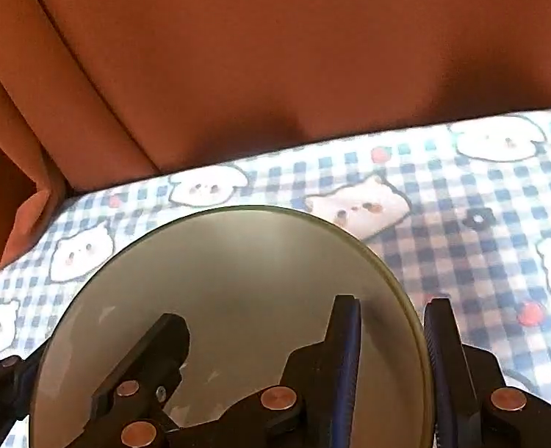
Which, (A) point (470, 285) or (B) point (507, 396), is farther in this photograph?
(A) point (470, 285)

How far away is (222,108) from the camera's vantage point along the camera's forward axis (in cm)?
48.7

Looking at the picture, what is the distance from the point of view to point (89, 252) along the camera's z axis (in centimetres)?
51.5

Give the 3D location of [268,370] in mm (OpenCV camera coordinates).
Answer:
(-4, 47, 141)

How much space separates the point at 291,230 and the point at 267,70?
0.36 meters

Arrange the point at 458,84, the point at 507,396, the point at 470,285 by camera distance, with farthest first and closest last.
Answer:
the point at 458,84 > the point at 470,285 > the point at 507,396

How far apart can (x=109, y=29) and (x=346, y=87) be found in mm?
256

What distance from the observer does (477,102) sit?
45.4 centimetres

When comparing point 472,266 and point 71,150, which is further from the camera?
point 71,150

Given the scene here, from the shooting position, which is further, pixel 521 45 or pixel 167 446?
pixel 521 45

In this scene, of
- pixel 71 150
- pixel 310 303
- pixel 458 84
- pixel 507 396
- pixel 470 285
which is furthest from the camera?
pixel 71 150

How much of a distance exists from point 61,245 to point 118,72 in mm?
234

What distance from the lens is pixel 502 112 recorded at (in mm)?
458

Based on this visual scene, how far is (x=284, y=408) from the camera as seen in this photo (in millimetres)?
77

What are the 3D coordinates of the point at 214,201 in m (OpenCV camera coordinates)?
(-0.068, -0.024, 0.504)

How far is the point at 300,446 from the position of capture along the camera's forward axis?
7.2 centimetres

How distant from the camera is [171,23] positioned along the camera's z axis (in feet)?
1.31

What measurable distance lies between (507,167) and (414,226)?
12.2 centimetres

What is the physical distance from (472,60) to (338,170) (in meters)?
0.19

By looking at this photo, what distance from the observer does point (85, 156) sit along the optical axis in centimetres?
52.7

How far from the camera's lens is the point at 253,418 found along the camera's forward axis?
0.07m

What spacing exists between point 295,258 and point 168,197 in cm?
43.4

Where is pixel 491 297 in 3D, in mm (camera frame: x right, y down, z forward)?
(173, 63, 334)
